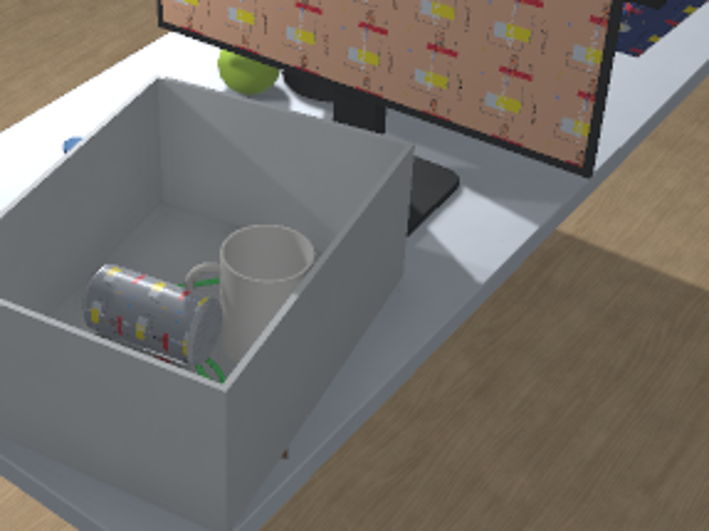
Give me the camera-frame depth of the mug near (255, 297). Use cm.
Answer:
125 cm
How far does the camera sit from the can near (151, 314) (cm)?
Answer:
121 cm
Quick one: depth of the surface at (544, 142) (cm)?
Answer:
139 cm
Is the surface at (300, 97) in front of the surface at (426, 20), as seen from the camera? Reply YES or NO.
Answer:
NO
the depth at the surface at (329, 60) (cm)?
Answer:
148 cm
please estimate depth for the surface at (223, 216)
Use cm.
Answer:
149 cm
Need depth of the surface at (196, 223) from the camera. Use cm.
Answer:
149 cm
